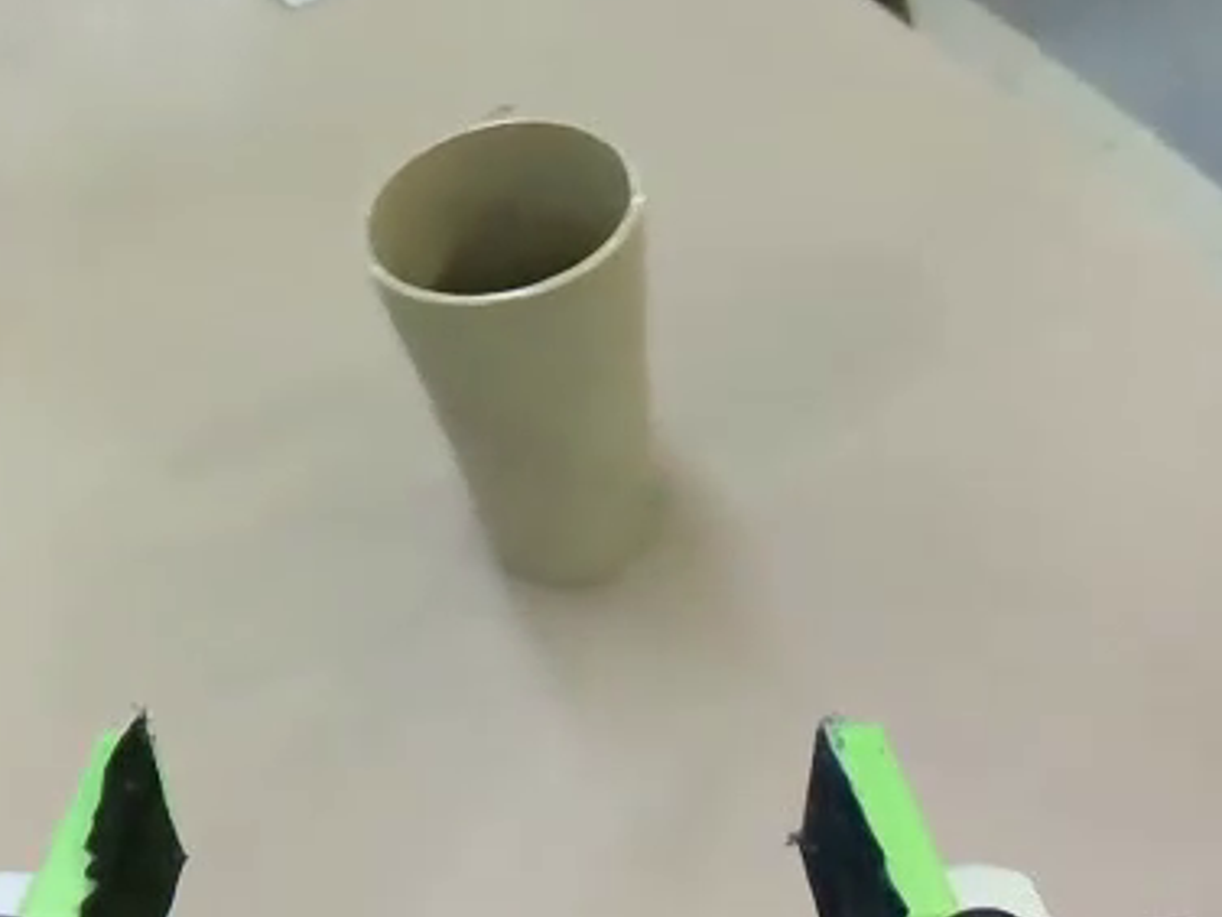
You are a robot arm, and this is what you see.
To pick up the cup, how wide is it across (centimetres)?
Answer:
7.2
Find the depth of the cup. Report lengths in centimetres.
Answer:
39.9
